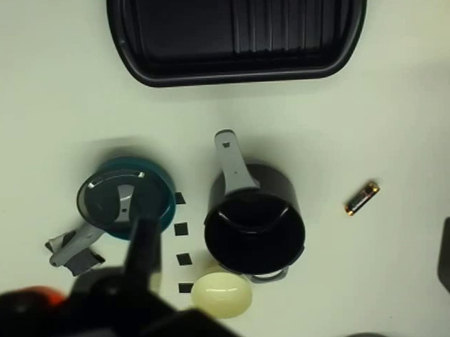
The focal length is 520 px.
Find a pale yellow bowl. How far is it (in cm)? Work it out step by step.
Position in the image: (221, 294)
Opposite edges: (191, 295), (252, 295)
Apparent size = 252 - 191 = 61 px
True size ≈ 8.4 cm
Distance = focal length * true size / apparent size = 520 * 8.4 / 61 = 71.6 cm
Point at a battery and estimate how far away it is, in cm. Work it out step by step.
Position in the image: (362, 198)
Opposite edges: (346, 212), (376, 183)
Apparent size = sqrt((376 - 346)^2 + (212 - 183)^2) = 42 px
True size ≈ 5.2 cm
Distance = focal length * true size / apparent size = 520 * 5.2 / 42 = 64.4 cm
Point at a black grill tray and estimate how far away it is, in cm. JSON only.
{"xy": [237, 3], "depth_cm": 54.2}
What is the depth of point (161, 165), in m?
0.644
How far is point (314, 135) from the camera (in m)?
0.612
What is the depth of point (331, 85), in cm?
58.1
